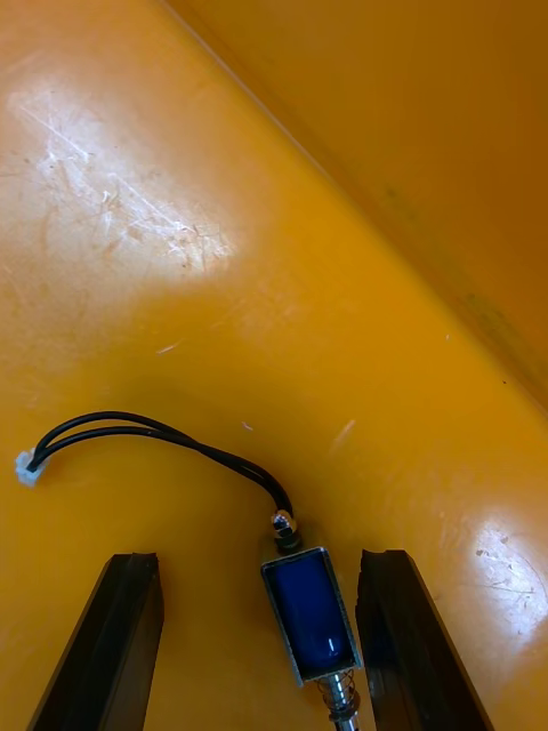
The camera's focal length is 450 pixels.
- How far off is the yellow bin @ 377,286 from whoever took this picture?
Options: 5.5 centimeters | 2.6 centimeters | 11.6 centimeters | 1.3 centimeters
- 11.6 centimeters
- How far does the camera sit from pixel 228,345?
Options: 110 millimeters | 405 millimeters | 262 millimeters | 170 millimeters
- 110 millimeters
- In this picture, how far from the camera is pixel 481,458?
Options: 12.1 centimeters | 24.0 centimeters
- 12.1 centimeters
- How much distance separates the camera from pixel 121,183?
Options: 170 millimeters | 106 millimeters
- 106 millimeters
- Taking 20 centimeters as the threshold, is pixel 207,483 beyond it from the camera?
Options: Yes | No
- No
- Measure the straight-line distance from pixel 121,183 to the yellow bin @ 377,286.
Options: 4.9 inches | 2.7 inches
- 2.7 inches
